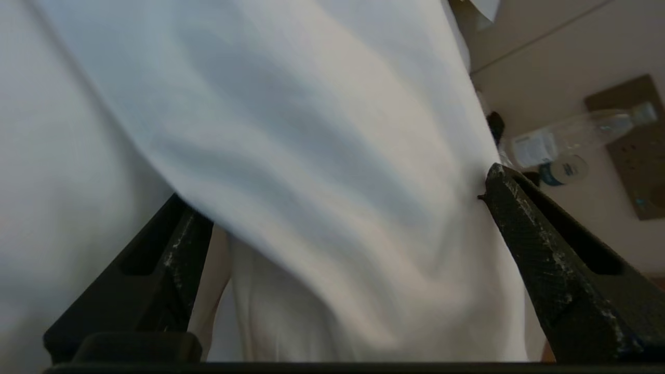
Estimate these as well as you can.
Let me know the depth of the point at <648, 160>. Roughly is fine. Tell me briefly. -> About 641 mm from the camera.
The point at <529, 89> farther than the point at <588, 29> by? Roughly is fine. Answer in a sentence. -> Depth difference is 98 mm.
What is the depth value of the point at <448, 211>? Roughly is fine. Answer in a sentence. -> The camera is 120 mm from the point at <448, 211>.
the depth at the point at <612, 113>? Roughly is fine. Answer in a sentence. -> It's 613 mm away.
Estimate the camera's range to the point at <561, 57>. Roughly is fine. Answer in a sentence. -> It's 633 mm away.
